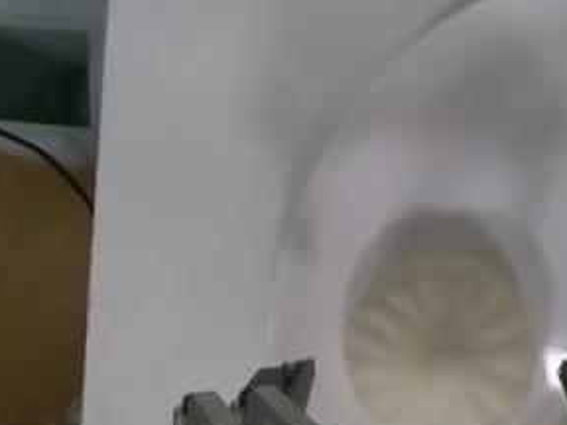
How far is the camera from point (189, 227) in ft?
1.012

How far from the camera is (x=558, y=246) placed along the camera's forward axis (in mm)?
257

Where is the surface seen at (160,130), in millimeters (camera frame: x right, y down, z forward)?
(-54, -37, 312)

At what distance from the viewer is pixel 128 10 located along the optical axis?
0.315 metres

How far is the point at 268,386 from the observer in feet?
0.602

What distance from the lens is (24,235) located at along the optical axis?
116.5cm

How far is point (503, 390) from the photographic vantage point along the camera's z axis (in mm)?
229

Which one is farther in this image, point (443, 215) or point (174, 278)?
point (174, 278)

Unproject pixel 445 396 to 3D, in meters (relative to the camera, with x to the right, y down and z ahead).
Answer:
(0.058, 0.066, 0.225)

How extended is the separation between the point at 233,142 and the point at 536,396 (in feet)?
0.577

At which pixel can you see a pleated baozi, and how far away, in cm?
(445, 327), 22.9 cm

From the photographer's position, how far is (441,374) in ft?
0.738

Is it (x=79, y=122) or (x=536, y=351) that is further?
(x=79, y=122)

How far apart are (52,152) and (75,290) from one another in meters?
0.301

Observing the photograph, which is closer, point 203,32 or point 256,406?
point 256,406

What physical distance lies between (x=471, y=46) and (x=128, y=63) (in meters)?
0.158

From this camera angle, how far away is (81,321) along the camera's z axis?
3.763 feet

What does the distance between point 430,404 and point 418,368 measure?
14mm
